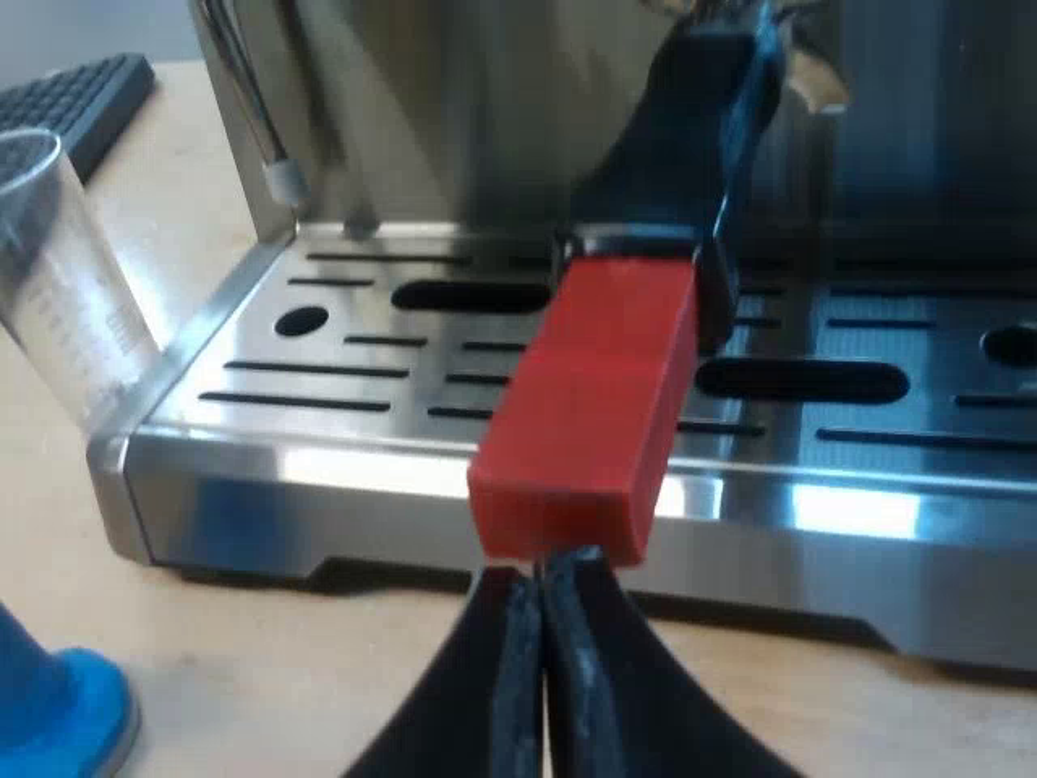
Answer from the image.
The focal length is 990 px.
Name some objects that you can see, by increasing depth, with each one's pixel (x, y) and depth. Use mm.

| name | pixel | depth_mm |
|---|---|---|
| silver espresso machine | [861, 438] | 254 |
| blue plastic object | [70, 712] | 282 |
| clear plastic measuring cup | [67, 302] | 359 |
| black keyboard | [88, 106] | 647 |

